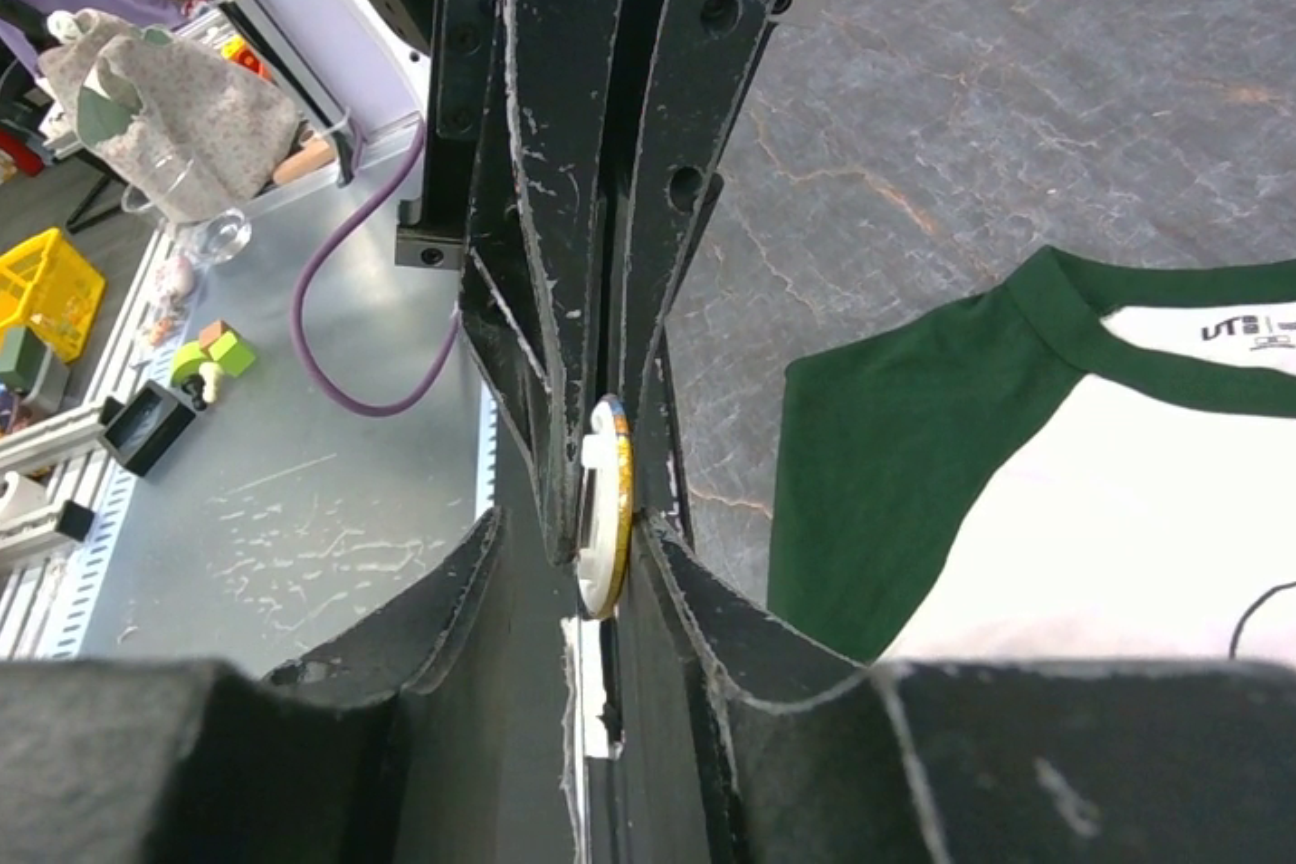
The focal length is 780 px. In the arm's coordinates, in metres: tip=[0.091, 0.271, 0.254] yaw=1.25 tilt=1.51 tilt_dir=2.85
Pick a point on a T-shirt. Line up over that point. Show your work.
T-shirt: pixel (1065, 482)
Spot straight below the gripper: (582, 533)
Offset right in the picture ≈ 0.134 m
Offset up in the picture ≈ 0.105 m
Picture right, in the arm's axes = (cos(yaw), sin(yaw)) = (cos(1.25), sin(1.25)) = (0.315, 0.949)
Picture up, in the arm's axes = (-sin(yaw), cos(yaw)) = (-0.949, 0.315)
Move = offset right × picture right + offset up × picture up = 0.134 × (0.315, 0.949) + 0.105 × (-0.949, 0.315) = (-0.057, 0.160) m
Goal = tip + move = (0.091, 0.271) + (-0.057, 0.160) = (0.034, 0.431) m
Distance to move = √((-0.057)² + 0.160²) = 0.170 m
Already lined up (within 0.02 m)? 0.170 ≥ 0.02, so no
